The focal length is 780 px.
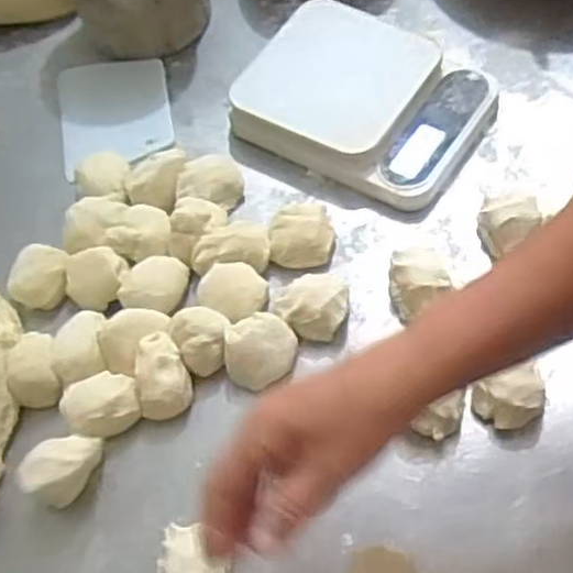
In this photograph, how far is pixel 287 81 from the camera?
2.219ft

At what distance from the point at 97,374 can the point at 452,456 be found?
25.7 centimetres

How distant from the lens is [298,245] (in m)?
0.59

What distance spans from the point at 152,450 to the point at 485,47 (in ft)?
1.48

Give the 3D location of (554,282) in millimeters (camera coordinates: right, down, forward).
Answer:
(126, -2, 352)

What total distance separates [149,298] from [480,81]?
0.32 meters

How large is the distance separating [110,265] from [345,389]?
0.29 m

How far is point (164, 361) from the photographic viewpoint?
0.55m

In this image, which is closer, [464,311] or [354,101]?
[464,311]

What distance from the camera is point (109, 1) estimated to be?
0.71m

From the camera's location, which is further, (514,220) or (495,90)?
(495,90)

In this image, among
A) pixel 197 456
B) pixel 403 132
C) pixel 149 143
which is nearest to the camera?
pixel 197 456

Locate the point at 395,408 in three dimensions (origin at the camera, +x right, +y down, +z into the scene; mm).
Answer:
(51, 57, 357)

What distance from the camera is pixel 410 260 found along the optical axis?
56.2 cm

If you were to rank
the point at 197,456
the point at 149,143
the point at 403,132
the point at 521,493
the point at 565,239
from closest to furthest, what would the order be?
the point at 565,239, the point at 521,493, the point at 197,456, the point at 403,132, the point at 149,143

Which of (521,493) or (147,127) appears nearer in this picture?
(521,493)

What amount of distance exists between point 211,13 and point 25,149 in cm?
21.3

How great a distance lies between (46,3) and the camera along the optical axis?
0.82 m

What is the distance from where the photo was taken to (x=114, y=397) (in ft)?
1.81

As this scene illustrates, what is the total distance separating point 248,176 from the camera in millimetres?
661

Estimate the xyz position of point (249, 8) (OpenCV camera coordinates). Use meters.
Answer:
(-0.030, -0.260, 0.780)

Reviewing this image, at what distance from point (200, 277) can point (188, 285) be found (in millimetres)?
19

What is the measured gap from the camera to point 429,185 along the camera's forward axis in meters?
0.60
